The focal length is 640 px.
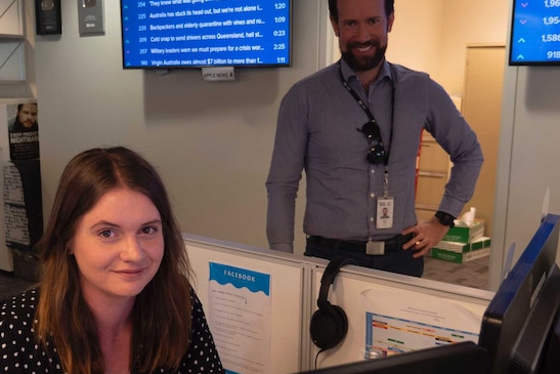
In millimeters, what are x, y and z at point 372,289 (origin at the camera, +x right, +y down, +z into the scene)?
(186, 207, 1299)

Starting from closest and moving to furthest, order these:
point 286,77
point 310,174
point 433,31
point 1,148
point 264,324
point 264,324, point 310,174, point 286,77, point 1,148, point 433,31

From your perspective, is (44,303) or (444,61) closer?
(44,303)

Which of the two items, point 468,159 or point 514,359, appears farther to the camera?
point 468,159

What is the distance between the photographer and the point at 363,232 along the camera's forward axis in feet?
6.94

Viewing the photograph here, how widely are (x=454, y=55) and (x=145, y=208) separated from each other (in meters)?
5.77

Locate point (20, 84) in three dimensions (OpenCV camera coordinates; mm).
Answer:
(-2286, -903, 5690)

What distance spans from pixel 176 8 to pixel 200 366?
2774mm

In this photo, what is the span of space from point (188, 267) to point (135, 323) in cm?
21

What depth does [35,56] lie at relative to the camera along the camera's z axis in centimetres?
503

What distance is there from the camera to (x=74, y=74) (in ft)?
15.0

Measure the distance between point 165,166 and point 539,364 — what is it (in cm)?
355

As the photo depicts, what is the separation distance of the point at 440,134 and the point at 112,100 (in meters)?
2.76

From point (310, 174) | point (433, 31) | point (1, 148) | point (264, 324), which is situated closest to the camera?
point (264, 324)

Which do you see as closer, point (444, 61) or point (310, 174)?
point (310, 174)

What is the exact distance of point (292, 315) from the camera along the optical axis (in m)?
1.41

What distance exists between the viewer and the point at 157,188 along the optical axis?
128 cm

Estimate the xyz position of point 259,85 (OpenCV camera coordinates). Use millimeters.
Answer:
(-114, -567, 3603)

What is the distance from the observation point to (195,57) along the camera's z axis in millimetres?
3689

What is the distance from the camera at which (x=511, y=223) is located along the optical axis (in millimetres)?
2855

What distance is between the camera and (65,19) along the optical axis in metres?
4.54

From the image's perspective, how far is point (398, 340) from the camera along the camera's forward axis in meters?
1.28

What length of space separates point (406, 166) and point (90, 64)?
2974 mm
